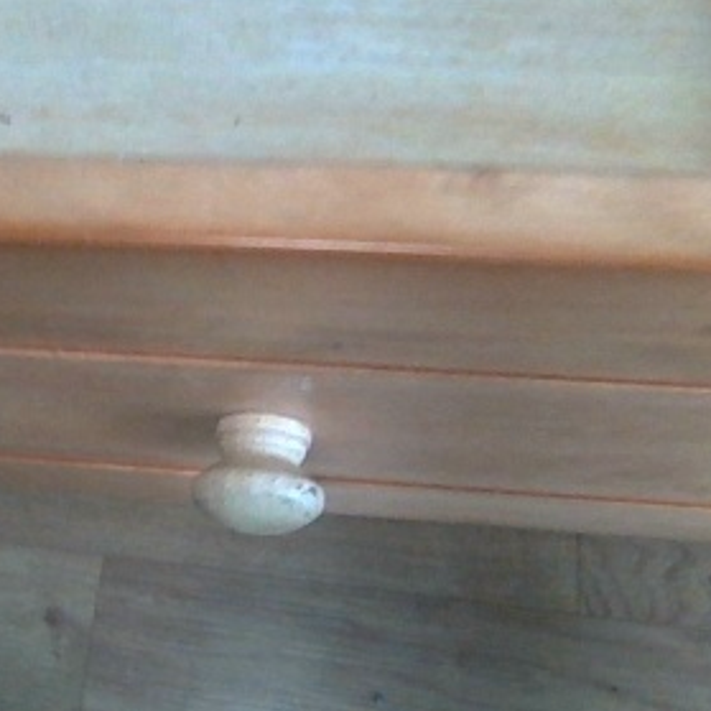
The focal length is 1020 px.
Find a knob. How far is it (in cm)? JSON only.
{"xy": [256, 490], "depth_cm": 18.4}
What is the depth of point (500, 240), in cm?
12.7
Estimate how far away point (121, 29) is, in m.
0.283
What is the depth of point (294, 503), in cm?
18.5
